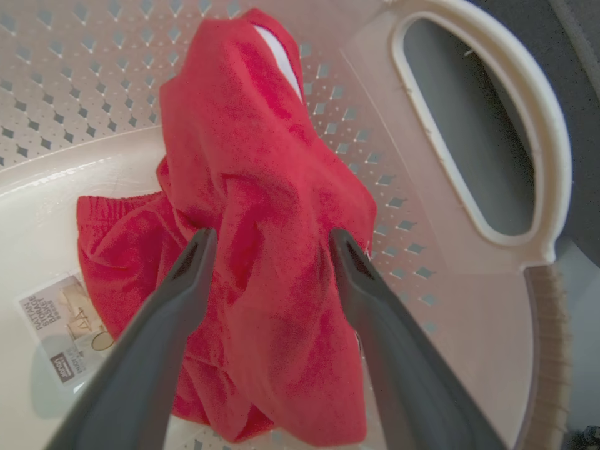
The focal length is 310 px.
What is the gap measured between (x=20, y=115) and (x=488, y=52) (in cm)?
18.9

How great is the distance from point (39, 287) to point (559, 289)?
0.819 ft

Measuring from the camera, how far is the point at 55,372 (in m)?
0.165

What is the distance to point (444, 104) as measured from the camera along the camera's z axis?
0.355m

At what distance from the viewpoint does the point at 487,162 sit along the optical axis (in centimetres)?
35.0

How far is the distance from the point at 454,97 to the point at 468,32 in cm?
29.7

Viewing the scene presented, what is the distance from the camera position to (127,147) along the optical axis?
0.629 feet

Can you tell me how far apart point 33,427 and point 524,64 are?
27.3cm

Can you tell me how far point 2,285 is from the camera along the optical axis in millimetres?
161

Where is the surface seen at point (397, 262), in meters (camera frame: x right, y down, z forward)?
(0.046, 0.017, 0.146)

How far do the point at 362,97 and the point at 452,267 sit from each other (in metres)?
0.080

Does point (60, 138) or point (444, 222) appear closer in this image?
point (444, 222)

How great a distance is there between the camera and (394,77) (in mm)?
115

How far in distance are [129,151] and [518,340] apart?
228 mm

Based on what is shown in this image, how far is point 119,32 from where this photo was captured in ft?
0.388

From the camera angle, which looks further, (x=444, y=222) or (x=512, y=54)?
(x=444, y=222)

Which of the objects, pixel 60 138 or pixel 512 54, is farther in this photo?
pixel 60 138

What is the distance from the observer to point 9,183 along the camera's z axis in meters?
0.160

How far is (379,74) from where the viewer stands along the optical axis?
0.118 metres

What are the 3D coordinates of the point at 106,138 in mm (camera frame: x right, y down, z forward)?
(-117, -52, 175)

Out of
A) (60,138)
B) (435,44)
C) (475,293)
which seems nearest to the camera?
(475,293)

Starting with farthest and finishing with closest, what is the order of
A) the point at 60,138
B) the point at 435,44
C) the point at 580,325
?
the point at 580,325 → the point at 435,44 → the point at 60,138

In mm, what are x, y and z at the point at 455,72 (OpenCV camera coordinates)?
(171, -168, 335)
